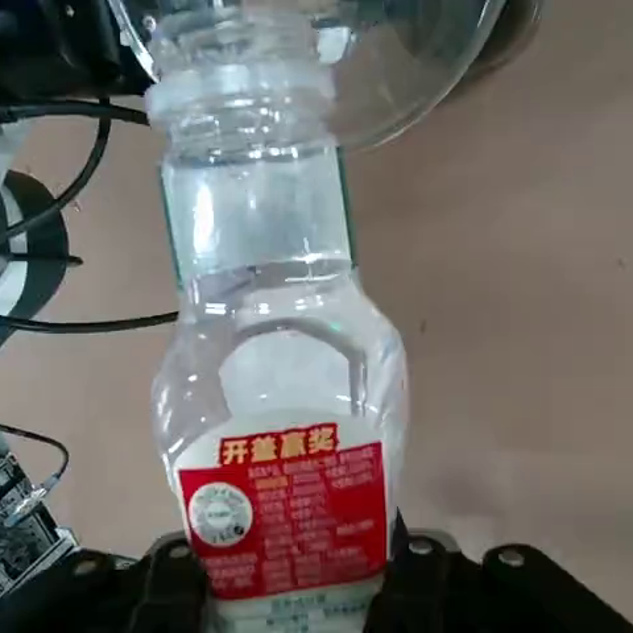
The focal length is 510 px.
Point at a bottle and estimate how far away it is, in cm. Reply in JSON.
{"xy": [280, 389], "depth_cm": 10.0}
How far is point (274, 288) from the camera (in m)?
0.105
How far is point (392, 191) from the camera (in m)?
0.530
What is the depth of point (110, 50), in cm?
19.9
